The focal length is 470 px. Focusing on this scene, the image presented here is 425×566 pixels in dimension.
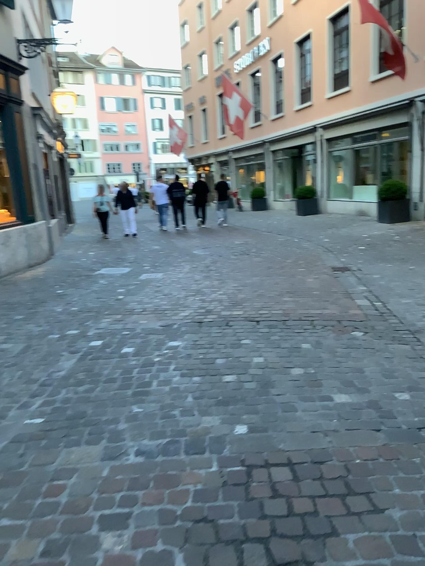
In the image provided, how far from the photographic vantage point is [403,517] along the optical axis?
5.65 ft

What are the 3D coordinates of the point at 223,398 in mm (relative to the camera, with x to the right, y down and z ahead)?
(71, 713, 2758)

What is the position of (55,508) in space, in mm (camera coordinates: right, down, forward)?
(-628, 932, 1885)

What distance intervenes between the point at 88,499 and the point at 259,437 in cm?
84

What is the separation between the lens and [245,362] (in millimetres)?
3271

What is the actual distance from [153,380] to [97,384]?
0.36m

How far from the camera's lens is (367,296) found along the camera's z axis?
193 inches

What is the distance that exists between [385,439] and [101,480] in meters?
1.33

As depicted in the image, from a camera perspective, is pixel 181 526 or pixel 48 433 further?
pixel 48 433

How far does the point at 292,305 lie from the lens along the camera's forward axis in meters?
4.70

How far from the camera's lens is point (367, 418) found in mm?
2459

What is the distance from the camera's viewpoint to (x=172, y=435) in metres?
2.38

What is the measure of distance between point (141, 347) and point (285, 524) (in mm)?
2180

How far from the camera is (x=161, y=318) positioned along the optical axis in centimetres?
446

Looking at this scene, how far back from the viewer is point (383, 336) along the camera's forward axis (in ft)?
12.1

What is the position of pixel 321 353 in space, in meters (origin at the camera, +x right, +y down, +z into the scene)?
(0.79, 0.55, 3.37)

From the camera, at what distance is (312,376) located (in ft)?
9.84

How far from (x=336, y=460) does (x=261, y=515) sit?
50 centimetres

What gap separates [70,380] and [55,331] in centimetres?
120
